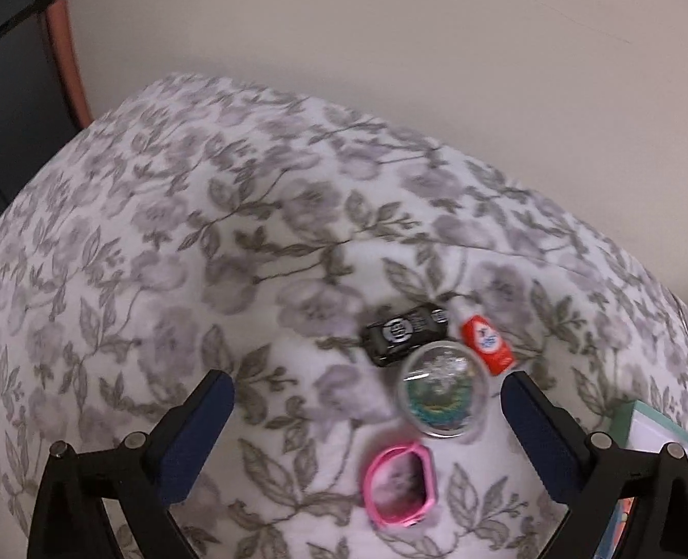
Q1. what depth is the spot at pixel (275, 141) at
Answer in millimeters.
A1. 360 mm, roughly.

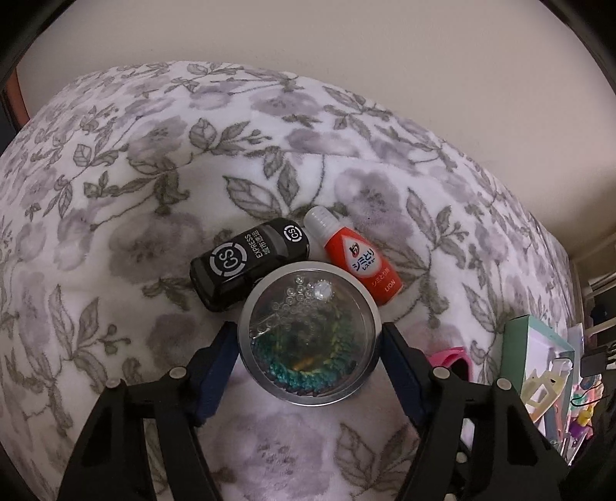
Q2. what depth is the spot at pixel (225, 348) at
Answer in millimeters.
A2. 92 mm, roughly.

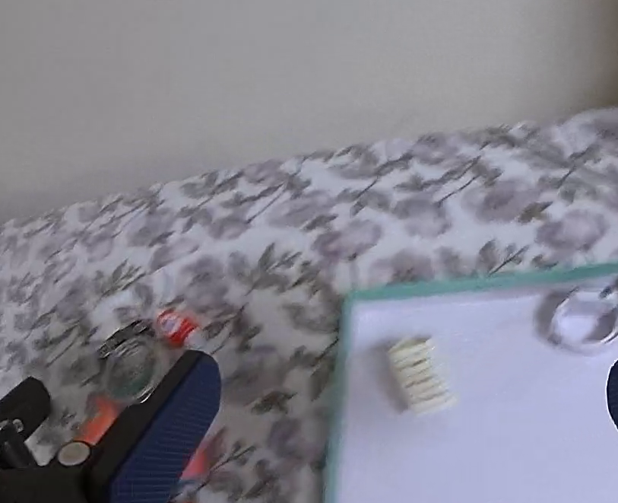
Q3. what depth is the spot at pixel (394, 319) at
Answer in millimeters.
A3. 374 mm, roughly.

